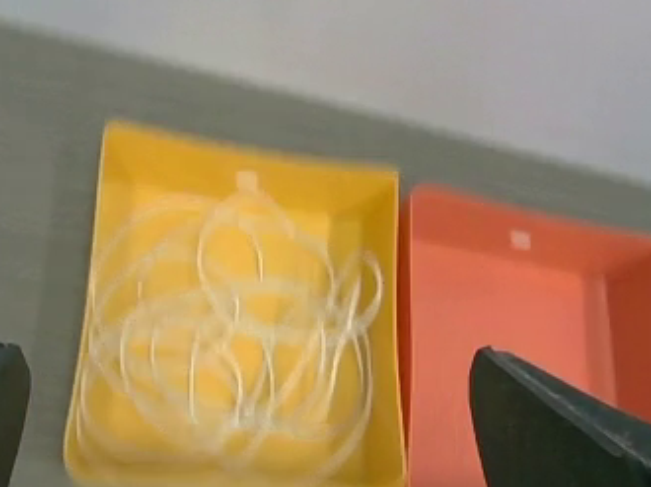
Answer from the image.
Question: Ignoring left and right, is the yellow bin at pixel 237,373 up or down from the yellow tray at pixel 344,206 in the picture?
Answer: down

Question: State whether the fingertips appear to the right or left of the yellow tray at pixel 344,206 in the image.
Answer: left

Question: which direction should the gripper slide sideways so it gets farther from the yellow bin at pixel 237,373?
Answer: right

